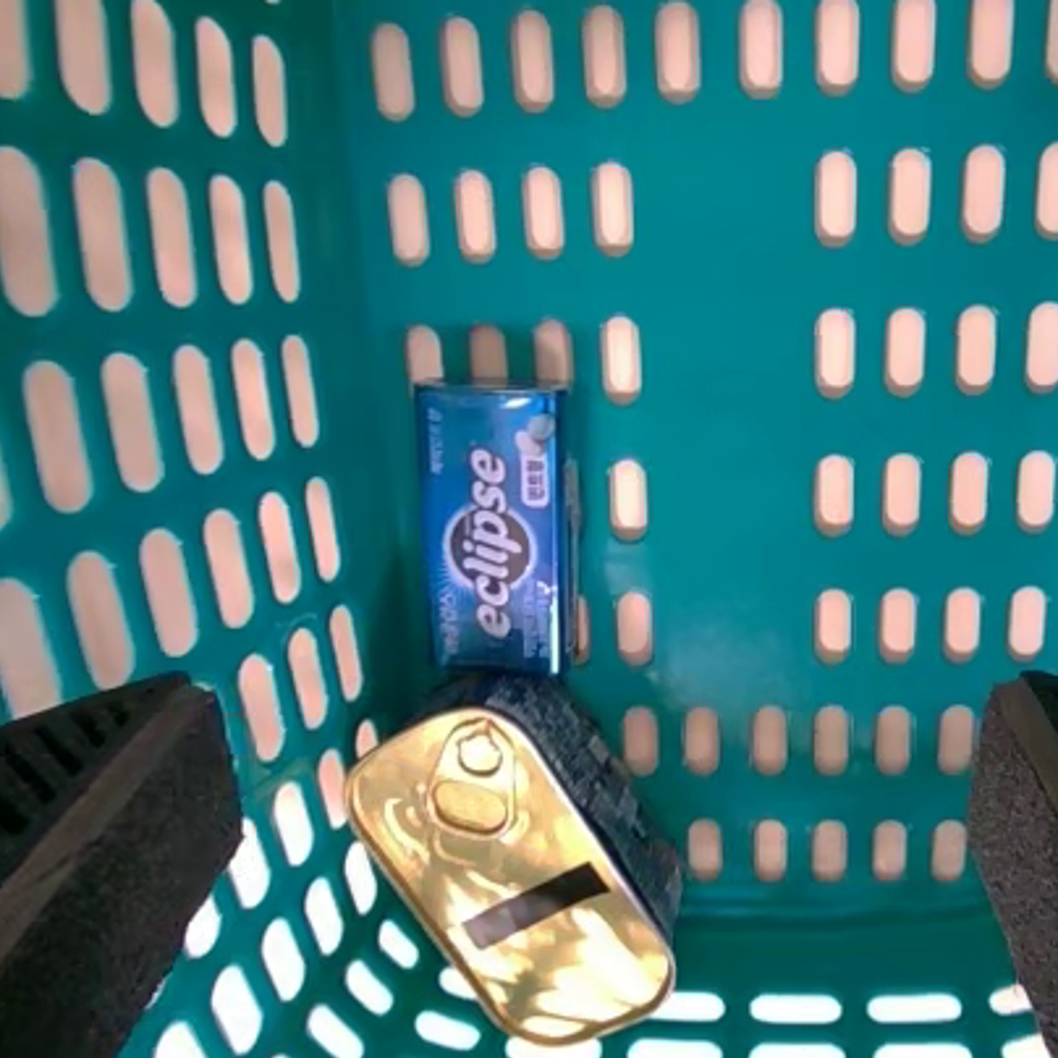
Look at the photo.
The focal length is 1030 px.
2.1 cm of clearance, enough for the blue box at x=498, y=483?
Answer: no
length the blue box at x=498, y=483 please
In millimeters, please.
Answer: About 74 mm.
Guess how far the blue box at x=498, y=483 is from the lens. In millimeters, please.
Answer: Looks like 260 mm.
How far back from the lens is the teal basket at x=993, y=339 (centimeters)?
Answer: 26.2 cm.
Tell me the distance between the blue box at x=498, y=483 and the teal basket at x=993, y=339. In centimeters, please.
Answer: My estimate is 13.2 cm.
